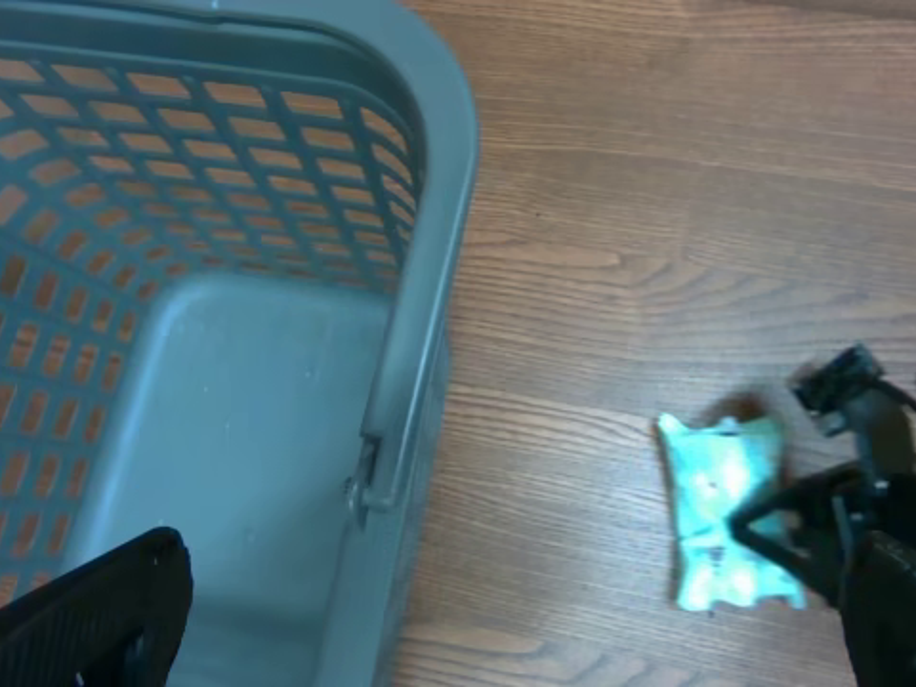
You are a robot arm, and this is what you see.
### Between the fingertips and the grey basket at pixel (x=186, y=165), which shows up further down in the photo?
The fingertips

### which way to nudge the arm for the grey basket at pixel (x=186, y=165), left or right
Left

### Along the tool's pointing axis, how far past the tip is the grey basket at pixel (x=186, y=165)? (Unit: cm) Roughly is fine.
26cm

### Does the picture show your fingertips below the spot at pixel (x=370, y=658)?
No

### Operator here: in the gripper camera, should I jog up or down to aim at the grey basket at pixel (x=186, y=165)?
Up

